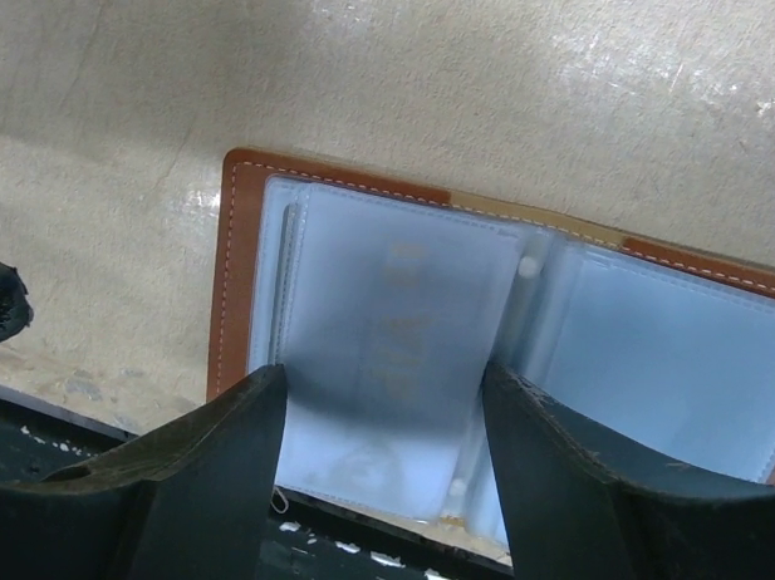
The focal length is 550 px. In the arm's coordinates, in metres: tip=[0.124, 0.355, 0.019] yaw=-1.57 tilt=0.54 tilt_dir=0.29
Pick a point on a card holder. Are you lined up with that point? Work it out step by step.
Card holder: at (601, 342)
Going straight down, the gripper lands at: (382, 382)
Offset right in the image ≈ 0.054 m
Offset up in the image ≈ 0.017 m
Image right, in the arm's axes = (cos(yaw), sin(yaw)) = (cos(-1.57), sin(-1.57)) = (0.001, -1.000)
Image up, in the arm's axes = (-sin(yaw), cos(yaw)) = (1.000, 0.001)
Move = offset right * image right + offset up * image up = 0.054 * (0.001, -1.000) + 0.017 * (1.000, 0.001) = (0.017, -0.054) m
Goal = tip + move = (0.124, 0.355) + (0.017, -0.054) = (0.141, 0.301) m
Length of the move = sqrt(0.017^2 + (-0.054)^2) = 0.057 m
Lined up (within 0.02 m)? 0.057 >= 0.02, so no
